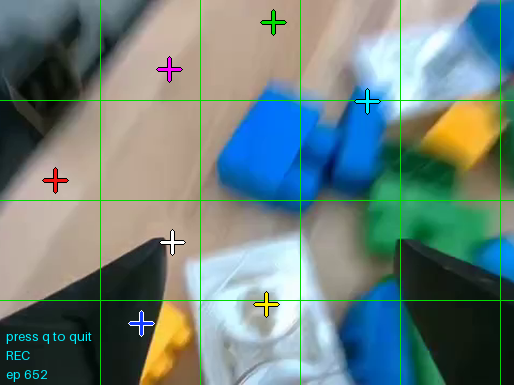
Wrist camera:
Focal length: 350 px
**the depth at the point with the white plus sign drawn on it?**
20.3 cm

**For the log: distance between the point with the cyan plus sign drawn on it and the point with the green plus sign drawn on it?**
11.5 cm

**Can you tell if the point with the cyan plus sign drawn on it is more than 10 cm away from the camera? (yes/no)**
Yes

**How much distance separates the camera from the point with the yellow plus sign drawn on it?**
18.0 cm

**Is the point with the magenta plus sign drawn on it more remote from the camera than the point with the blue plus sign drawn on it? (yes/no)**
Yes

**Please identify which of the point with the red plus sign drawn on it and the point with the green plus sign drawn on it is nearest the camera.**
The point with the red plus sign drawn on it

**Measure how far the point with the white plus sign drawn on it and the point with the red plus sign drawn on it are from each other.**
8.7 cm

